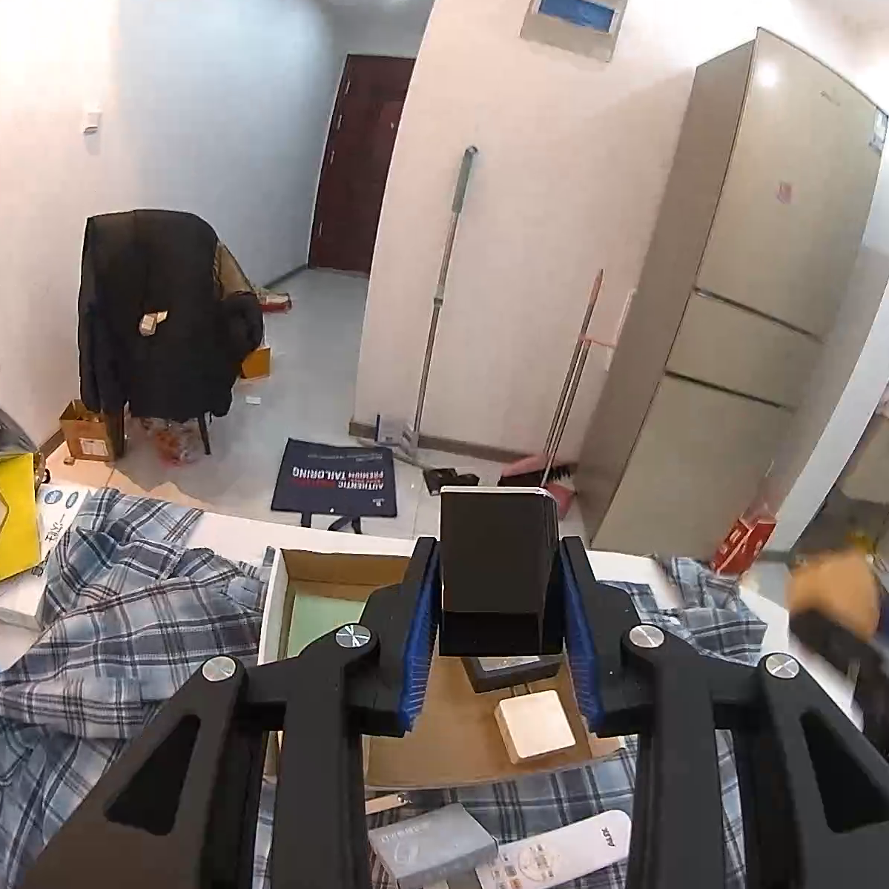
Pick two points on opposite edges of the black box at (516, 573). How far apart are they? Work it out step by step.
True size ≈ 2.8 cm
Edges: (440, 573), (560, 573)
Apparent size = 560 - 440 = 120 px
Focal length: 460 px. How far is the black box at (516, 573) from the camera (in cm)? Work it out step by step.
Distance from the camera = focal length · true size / apparent size = 460 · 2.8 / 120 = 10.7 cm
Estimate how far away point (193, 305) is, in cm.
106.7
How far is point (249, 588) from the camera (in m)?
0.314
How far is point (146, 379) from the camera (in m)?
1.081
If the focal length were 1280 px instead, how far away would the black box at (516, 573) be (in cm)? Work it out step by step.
Distance from the camera = focal length · true size / apparent size = 1280 · 2.8 / 120 = 29.9 cm
